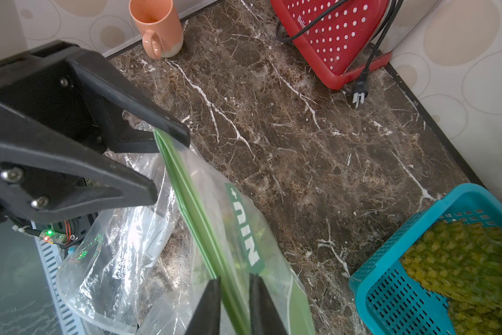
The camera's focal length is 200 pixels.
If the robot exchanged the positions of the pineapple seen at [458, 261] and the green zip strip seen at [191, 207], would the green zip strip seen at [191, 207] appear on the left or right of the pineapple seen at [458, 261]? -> right
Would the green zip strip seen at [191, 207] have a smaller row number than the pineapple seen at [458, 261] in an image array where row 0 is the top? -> yes
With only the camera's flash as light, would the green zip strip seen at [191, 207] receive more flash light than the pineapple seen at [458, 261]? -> yes
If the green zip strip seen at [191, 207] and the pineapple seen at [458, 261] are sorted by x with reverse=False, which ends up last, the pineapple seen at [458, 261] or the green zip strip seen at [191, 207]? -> the pineapple
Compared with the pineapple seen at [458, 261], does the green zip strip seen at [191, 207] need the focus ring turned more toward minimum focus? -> yes
